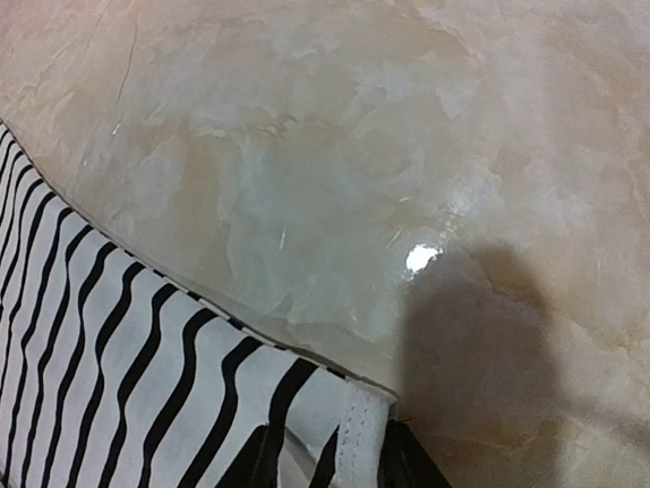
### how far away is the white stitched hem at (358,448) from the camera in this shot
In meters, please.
0.089 meters or so.

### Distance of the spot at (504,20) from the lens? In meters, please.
0.101 meters.

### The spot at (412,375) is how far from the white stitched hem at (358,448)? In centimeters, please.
My estimate is 2.4 centimeters.

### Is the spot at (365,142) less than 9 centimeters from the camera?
nope

